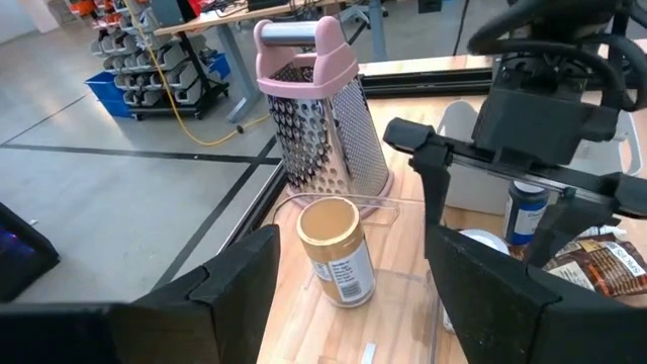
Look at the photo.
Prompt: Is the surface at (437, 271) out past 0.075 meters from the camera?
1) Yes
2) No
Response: 1

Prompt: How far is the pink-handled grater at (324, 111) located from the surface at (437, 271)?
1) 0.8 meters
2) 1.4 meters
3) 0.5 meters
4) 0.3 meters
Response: 4

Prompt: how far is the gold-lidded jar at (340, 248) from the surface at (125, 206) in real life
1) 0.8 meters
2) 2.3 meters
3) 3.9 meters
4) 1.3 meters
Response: 2

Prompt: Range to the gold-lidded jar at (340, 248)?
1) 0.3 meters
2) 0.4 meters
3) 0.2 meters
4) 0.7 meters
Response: 1

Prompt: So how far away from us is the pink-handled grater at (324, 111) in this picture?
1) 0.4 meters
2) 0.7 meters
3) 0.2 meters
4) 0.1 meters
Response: 1

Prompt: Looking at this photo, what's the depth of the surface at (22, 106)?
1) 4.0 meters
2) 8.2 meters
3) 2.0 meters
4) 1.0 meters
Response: 1

